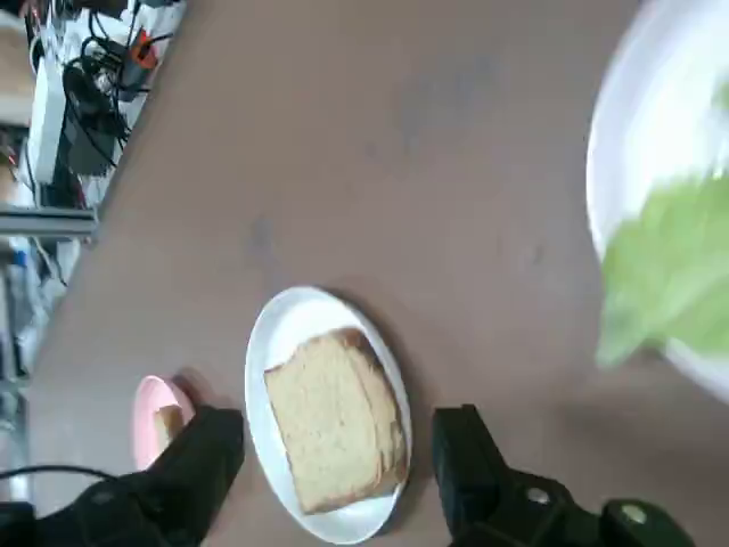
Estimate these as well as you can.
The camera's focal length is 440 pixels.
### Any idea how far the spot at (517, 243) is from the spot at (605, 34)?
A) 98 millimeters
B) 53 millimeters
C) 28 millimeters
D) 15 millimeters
A

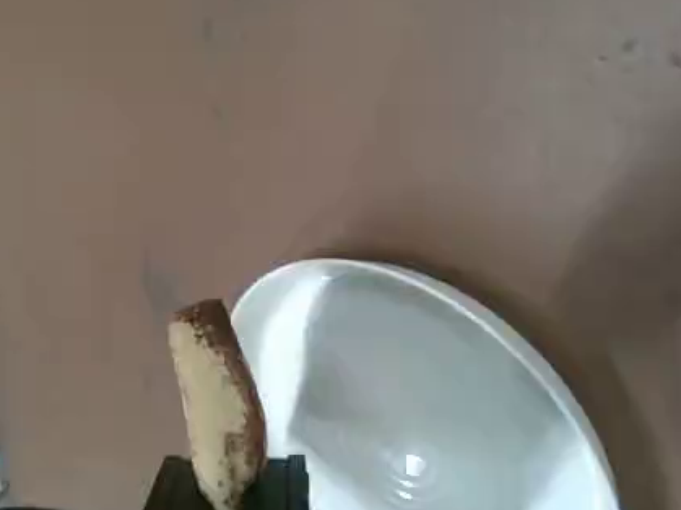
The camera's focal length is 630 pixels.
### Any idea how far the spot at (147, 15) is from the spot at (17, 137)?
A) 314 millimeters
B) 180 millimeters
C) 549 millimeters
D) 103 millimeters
B

